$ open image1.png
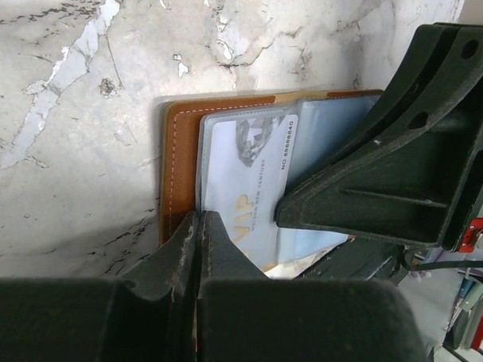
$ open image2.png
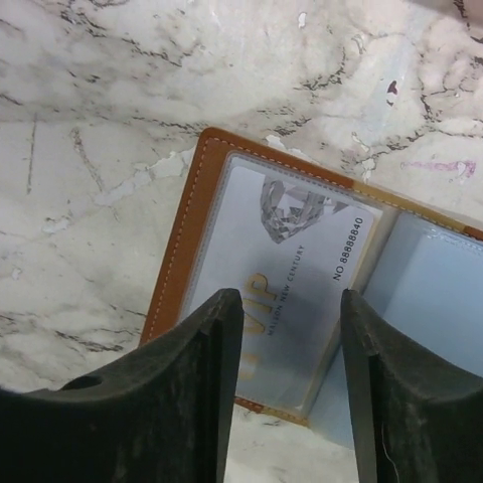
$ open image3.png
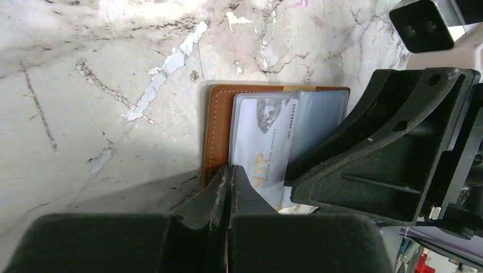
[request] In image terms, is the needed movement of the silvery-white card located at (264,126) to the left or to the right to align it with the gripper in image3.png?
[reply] left
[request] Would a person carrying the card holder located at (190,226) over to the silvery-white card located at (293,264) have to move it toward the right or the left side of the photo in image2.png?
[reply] right
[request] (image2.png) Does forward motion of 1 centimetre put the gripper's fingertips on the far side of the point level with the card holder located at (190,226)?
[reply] No
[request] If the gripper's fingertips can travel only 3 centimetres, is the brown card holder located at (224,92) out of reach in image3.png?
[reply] Yes
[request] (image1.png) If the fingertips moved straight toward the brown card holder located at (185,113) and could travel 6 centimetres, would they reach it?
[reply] Yes
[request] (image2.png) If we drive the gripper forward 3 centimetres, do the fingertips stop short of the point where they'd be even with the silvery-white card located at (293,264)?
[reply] No
